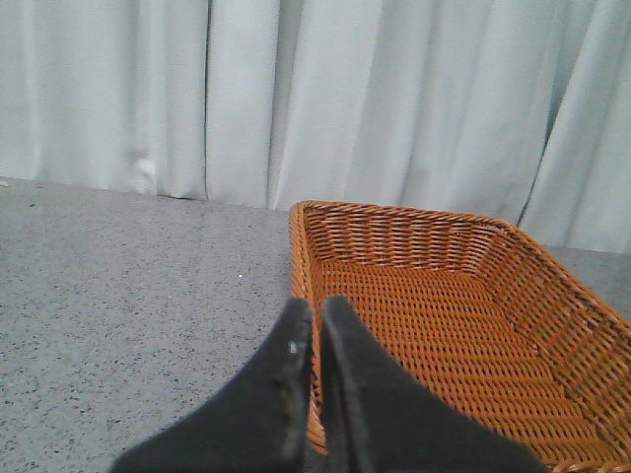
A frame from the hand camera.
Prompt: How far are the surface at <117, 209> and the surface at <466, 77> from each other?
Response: 0.453 meters

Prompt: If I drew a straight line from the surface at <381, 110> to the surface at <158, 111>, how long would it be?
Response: 0.273 meters

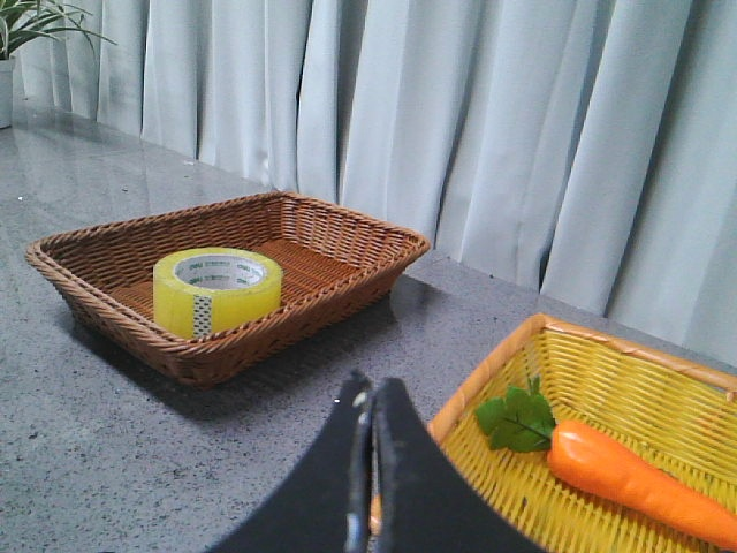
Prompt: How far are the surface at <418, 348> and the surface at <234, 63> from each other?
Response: 0.630 meters

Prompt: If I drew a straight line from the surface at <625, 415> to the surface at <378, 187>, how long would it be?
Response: 0.474 meters

